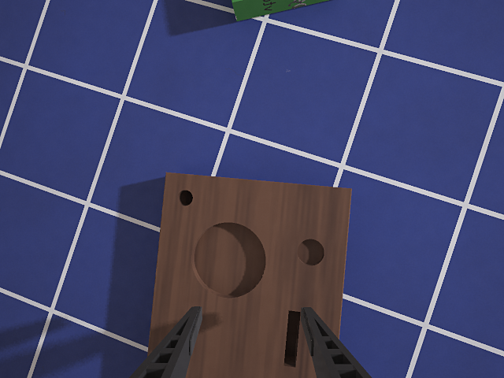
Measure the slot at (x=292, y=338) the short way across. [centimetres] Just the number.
0.5
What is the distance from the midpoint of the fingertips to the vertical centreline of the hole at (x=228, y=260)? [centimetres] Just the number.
2.1
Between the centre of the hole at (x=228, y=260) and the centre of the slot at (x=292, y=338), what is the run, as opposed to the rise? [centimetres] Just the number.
4.5
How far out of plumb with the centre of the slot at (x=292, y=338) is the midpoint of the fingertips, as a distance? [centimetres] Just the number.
2.4
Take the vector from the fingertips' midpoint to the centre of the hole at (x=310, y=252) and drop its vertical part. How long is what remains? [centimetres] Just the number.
3.2
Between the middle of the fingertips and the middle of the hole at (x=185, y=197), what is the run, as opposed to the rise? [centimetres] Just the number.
5.6
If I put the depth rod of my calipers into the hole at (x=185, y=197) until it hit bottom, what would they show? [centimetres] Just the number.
1.2
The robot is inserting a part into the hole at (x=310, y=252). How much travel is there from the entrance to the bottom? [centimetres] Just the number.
0.3
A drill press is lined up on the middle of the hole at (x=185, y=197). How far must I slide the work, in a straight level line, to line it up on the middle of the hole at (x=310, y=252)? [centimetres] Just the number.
6.3
